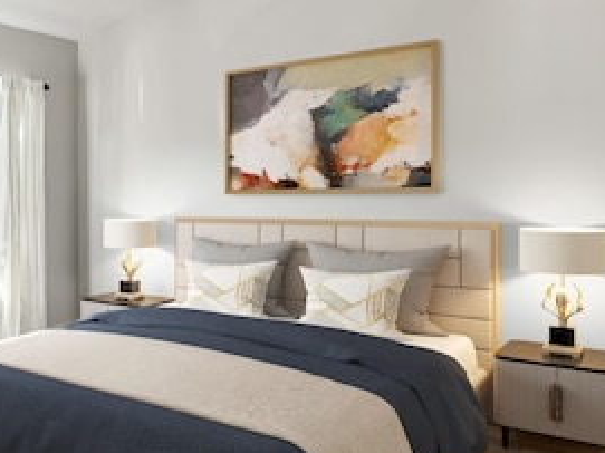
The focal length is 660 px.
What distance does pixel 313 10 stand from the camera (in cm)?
421

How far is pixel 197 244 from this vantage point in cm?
432

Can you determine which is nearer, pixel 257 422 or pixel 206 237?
pixel 257 422

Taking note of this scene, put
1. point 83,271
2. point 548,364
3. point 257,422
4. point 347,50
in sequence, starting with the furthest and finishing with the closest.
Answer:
1. point 83,271
2. point 347,50
3. point 548,364
4. point 257,422

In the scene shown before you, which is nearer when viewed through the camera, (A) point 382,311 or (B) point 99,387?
(B) point 99,387

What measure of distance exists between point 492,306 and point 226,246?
5.13 feet

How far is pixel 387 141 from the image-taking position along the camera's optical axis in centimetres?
403

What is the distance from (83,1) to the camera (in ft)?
14.9

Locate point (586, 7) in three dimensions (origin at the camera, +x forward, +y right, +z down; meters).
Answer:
(3.57, 1.34, -1.08)

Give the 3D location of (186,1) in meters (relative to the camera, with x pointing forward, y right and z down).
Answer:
(4.63, -0.85, -1.63)

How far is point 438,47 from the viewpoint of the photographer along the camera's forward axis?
3.88m

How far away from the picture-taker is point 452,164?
12.8ft

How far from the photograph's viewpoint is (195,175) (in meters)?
4.66

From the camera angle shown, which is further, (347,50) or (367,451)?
(347,50)

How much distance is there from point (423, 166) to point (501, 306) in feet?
2.82

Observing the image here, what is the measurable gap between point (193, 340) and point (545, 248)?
164 cm

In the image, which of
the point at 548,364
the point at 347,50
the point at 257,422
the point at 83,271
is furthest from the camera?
the point at 83,271

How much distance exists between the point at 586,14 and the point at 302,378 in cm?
236

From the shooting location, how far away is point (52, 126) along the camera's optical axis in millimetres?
4937

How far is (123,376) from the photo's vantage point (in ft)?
7.87

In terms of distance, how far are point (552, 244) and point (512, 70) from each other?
1.01m

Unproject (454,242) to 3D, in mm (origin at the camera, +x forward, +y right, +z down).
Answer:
(3810, 772, 77)

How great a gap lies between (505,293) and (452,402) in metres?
1.08
